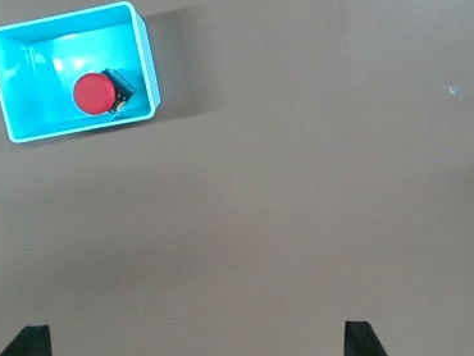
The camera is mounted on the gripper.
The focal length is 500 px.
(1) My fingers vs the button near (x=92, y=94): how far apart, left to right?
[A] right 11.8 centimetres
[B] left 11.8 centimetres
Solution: [B] left 11.8 centimetres
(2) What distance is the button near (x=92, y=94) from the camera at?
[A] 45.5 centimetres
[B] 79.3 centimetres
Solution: [A] 45.5 centimetres
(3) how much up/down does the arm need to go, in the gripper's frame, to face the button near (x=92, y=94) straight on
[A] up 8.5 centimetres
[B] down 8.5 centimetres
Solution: [A] up 8.5 centimetres
